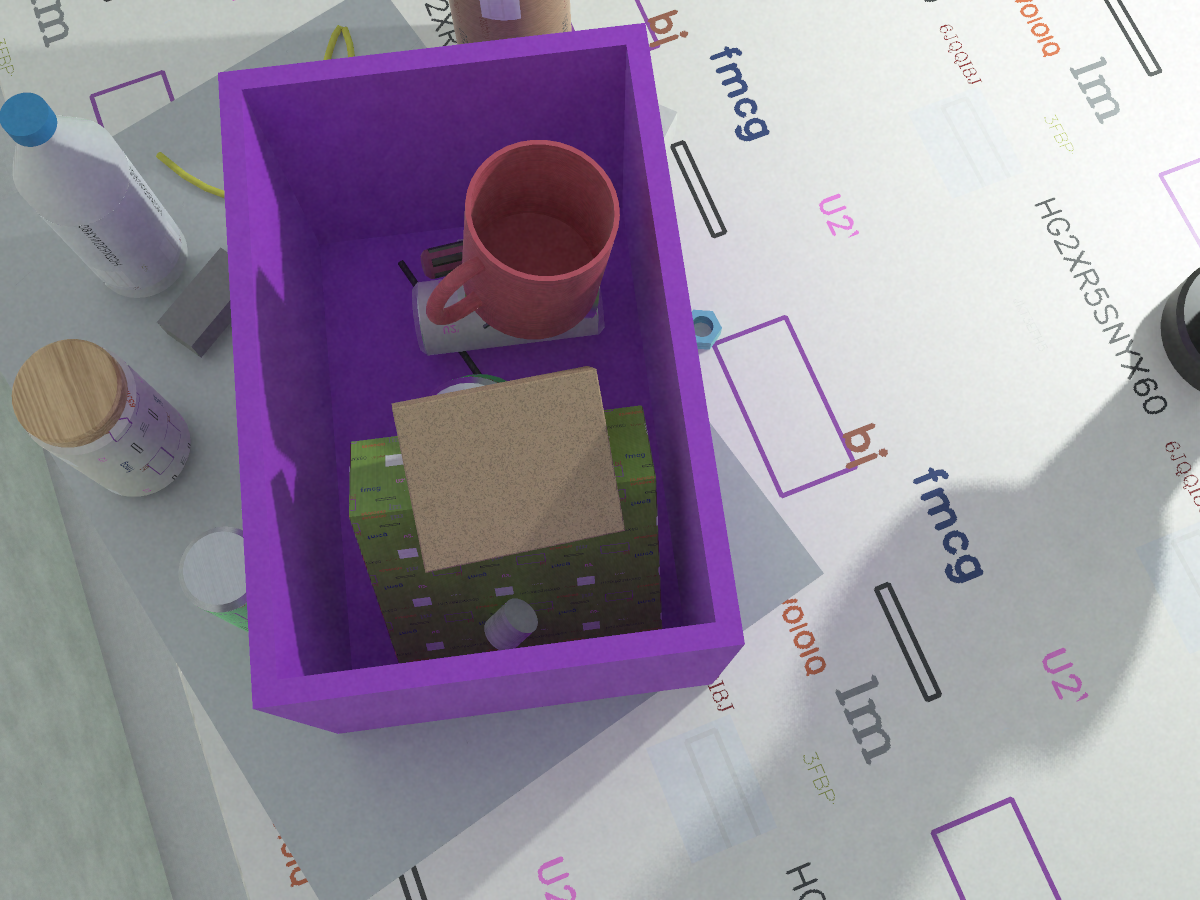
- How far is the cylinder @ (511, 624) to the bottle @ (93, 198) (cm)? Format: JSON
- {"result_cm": 38.7}
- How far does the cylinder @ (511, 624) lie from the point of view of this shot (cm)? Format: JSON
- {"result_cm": 79.8}
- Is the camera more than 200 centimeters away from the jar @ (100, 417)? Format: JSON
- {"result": false}
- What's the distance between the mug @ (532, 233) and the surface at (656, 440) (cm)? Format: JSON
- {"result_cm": 19.7}
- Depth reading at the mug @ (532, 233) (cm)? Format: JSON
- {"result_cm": 81.0}
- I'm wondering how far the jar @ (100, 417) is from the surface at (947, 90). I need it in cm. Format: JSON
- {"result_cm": 67.9}
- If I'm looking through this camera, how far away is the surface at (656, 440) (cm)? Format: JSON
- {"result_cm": 93.2}
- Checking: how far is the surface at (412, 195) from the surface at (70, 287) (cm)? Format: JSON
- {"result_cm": 27.8}
